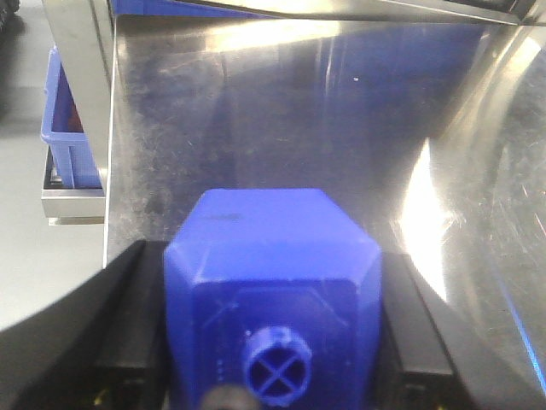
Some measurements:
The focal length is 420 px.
| distance the point at (x=97, y=381) to the point at (x=95, y=49) (m) | 0.485 |
| closer: the point at (x=516, y=263) or the point at (x=95, y=49) | point at (x=516, y=263) |
| range to the point at (x=97, y=381) (m) | 0.071 |
| the point at (x=490, y=215) distance from viewpoint (m) | 0.387 |
| camera proximity the point at (x=94, y=326) vs the point at (x=399, y=14) | point at (x=94, y=326) |
| camera depth of the point at (x=97, y=67) (m) | 0.507 |
